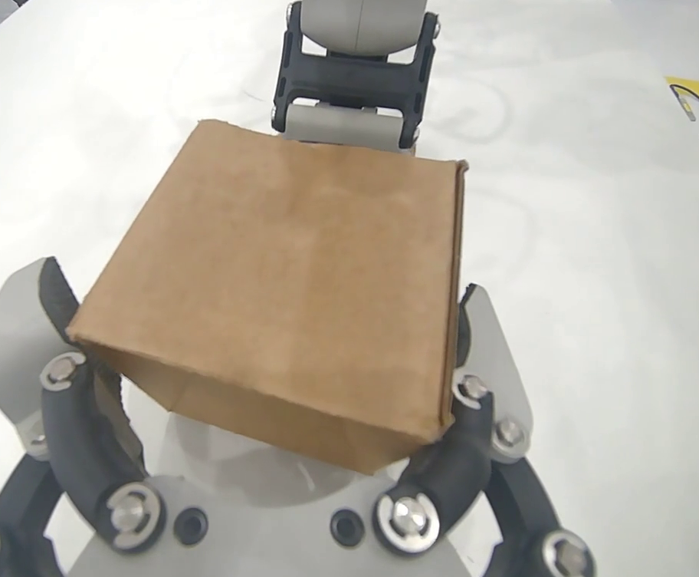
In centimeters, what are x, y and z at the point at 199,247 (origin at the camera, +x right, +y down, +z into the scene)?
(-3.7, -1.0, 8.7)

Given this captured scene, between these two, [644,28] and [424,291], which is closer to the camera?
[424,291]

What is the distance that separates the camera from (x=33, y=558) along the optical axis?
0.057 meters

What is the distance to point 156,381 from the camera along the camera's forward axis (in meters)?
0.088

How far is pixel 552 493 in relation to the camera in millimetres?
146

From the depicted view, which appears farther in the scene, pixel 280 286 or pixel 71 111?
pixel 71 111

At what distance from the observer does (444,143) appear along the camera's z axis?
23.5 cm

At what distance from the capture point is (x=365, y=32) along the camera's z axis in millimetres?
113

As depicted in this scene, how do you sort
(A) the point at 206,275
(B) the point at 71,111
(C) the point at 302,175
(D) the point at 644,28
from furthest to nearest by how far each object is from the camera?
(D) the point at 644,28, (B) the point at 71,111, (C) the point at 302,175, (A) the point at 206,275

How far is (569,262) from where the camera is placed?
199 mm

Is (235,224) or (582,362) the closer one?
(235,224)

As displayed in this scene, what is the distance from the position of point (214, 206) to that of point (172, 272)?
0.022 meters

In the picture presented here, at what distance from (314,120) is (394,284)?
0.210 ft

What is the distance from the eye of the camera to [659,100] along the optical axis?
0.282m

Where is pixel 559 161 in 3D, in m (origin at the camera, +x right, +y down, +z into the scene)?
(0.124, -0.075, 0.236)

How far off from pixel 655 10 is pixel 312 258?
7.671ft

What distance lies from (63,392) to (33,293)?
1.22 inches

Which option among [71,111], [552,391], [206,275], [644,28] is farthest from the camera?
[644,28]

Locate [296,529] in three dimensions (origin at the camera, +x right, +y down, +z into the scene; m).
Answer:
(-0.008, 0.037, 0.057)

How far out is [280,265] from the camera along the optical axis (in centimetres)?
8.7

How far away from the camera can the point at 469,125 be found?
24.6 centimetres

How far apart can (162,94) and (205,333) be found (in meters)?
0.242

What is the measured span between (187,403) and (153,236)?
50 millimetres
